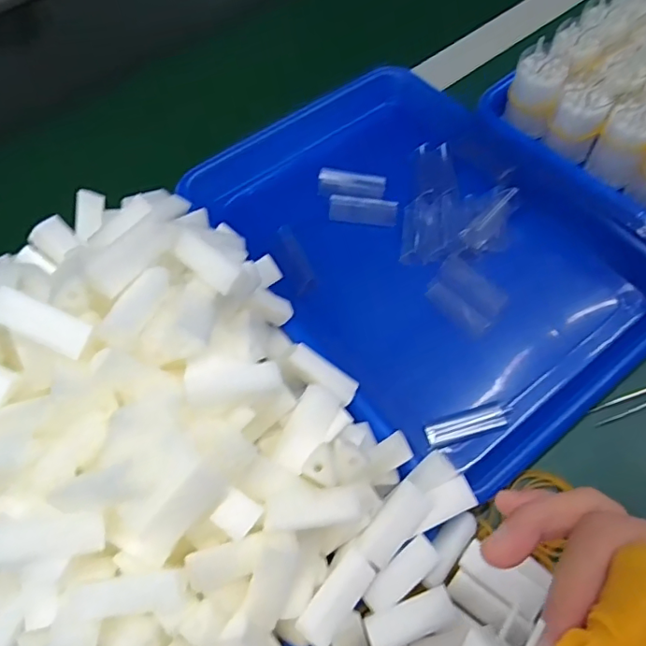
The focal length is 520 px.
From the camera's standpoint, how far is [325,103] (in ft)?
1.61

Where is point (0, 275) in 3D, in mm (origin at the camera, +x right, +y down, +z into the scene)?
(-171, -25, 286)

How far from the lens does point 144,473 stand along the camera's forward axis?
23.0cm

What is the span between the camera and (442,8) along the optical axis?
4.390ft

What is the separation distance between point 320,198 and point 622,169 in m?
0.24

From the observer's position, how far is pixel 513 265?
0.40 m

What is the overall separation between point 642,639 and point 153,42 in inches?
80.86

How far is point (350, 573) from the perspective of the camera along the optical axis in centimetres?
25.8

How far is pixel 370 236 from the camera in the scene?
42.2 centimetres

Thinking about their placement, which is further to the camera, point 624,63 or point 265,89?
point 265,89

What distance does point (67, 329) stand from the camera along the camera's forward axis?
0.26 meters

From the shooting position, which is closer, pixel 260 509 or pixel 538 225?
pixel 260 509

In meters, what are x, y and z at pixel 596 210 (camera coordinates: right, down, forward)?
(0.211, -0.086, 0.400)

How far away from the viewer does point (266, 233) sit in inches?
16.71

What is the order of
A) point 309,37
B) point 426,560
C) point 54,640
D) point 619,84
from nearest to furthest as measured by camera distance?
point 54,640 → point 426,560 → point 619,84 → point 309,37

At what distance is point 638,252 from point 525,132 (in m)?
0.14

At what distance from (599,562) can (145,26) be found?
2.00 metres

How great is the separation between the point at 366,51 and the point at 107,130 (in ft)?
3.06

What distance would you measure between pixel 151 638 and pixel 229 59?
1.93 meters

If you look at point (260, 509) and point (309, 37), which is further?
point (309, 37)

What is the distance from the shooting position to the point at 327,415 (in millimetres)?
283

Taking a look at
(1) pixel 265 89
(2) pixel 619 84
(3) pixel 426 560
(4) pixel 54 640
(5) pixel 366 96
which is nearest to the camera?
(4) pixel 54 640

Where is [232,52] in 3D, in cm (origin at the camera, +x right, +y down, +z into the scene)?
(-30.6, -91.7, 184.1)
